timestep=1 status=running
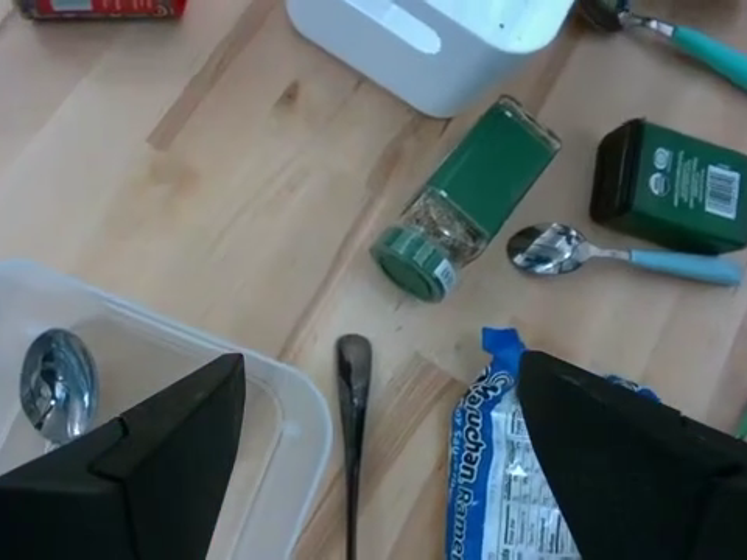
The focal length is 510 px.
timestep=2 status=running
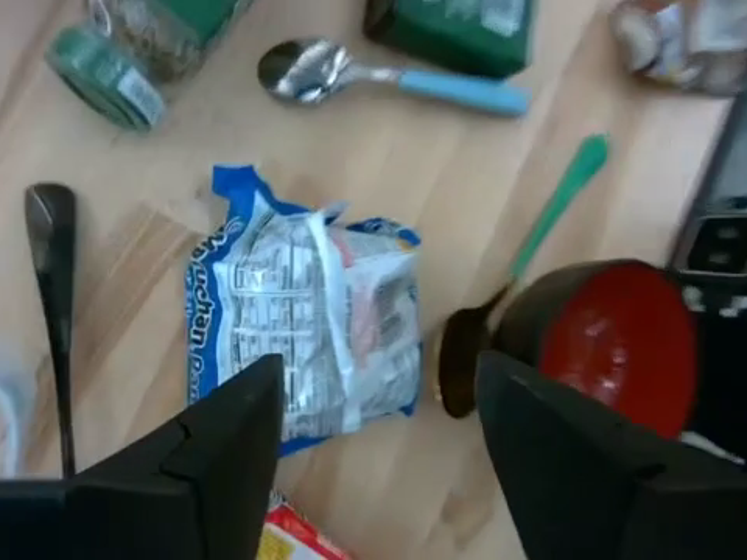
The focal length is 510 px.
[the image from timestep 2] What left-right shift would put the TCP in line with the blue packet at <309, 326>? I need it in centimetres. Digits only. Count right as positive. -2.1
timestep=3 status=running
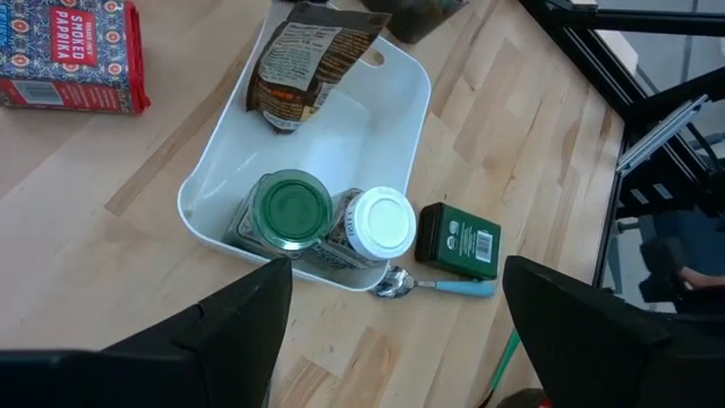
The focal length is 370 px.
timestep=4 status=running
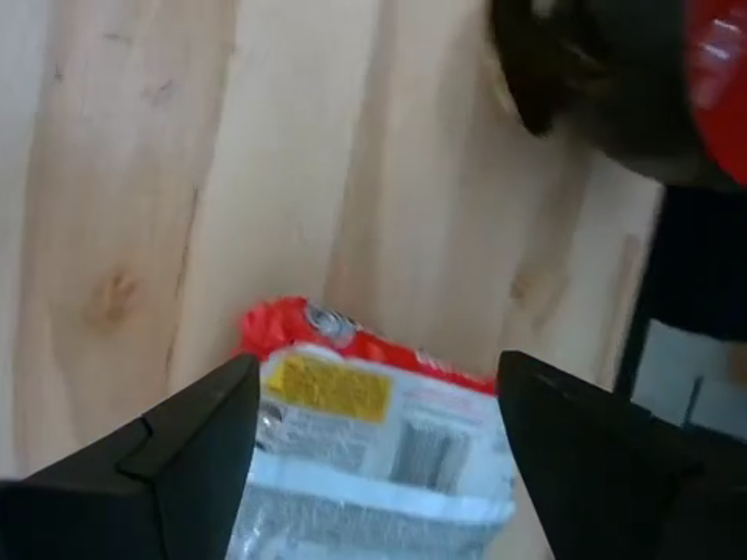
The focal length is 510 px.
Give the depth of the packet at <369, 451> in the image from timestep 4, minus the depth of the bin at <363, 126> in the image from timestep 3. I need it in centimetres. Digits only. -21.7
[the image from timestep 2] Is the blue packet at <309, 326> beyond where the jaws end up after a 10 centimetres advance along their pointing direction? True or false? false
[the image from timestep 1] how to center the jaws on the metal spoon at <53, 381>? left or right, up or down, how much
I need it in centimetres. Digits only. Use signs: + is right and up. [-12.9, -5.5]
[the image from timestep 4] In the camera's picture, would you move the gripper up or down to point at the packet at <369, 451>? down
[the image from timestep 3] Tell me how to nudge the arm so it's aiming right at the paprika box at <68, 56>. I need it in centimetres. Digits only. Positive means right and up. [-18.9, +6.6]
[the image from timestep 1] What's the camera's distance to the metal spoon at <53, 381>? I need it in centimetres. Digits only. 21.0
